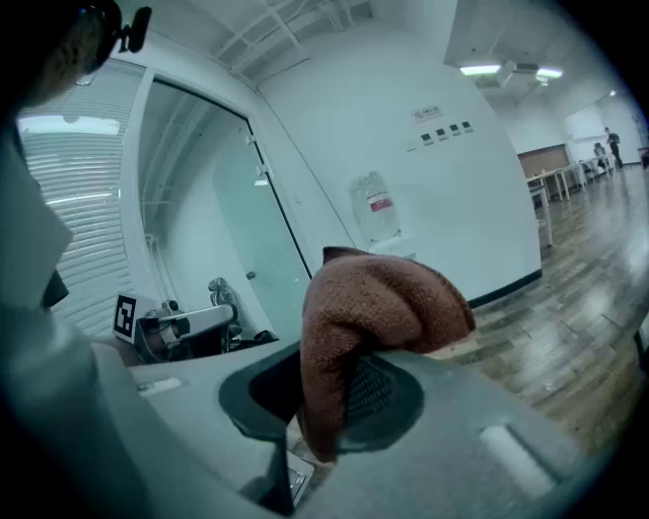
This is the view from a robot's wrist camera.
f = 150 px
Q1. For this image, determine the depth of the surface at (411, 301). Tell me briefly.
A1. Its depth is about 82 mm.

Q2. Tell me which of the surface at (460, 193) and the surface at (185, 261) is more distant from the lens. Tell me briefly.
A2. The surface at (185, 261) is the farther one.

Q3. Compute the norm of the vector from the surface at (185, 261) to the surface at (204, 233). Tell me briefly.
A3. Close to 1034 mm.

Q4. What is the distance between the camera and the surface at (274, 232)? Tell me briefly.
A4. About 1163 mm.

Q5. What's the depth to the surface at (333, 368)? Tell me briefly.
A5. Its depth is about 78 mm.

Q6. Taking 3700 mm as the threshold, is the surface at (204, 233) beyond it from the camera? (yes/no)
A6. No.

